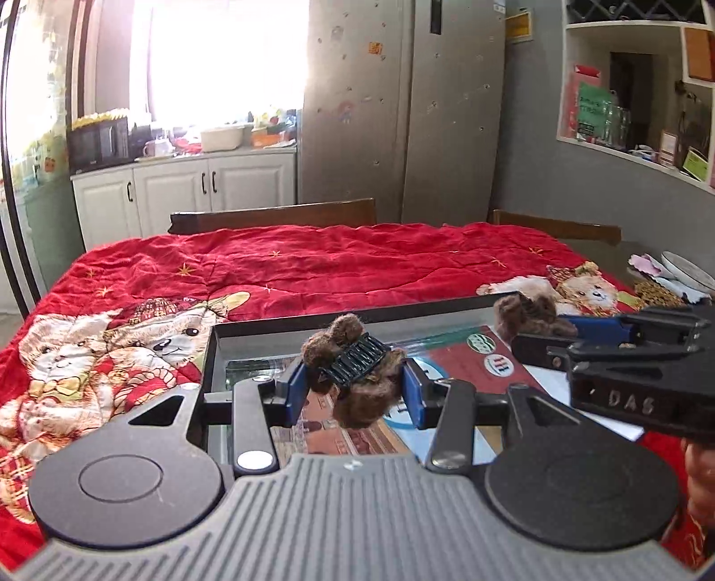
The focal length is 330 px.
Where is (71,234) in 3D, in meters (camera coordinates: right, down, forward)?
(-1.738, -0.303, 1.476)

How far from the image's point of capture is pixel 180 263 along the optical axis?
1.405 ft

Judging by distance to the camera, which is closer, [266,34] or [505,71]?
[505,71]

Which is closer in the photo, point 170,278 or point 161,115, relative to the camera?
point 170,278

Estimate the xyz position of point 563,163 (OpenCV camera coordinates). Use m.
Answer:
(0.845, -0.485, 1.085)

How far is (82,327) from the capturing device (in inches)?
11.40

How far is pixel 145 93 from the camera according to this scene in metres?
1.585

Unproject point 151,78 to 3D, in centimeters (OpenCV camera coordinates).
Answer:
(-133.4, -135.0, 157.3)

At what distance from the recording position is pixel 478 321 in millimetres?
336

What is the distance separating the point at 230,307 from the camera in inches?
14.10

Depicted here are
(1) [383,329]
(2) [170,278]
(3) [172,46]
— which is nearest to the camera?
(1) [383,329]

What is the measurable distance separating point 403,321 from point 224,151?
5.318 feet

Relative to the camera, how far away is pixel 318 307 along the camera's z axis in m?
0.371

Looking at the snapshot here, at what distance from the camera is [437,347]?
306mm

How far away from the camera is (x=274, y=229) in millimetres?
548

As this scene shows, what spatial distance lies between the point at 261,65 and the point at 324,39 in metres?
0.902

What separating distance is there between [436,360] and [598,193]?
3.631ft

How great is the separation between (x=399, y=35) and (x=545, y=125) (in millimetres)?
724

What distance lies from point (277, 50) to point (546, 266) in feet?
6.642

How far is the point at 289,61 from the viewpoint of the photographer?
1720 mm

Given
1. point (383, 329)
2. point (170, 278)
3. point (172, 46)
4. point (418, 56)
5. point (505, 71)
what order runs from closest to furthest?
1. point (383, 329)
2. point (170, 278)
3. point (418, 56)
4. point (505, 71)
5. point (172, 46)

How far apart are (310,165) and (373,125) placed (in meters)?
0.313

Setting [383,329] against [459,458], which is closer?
[459,458]
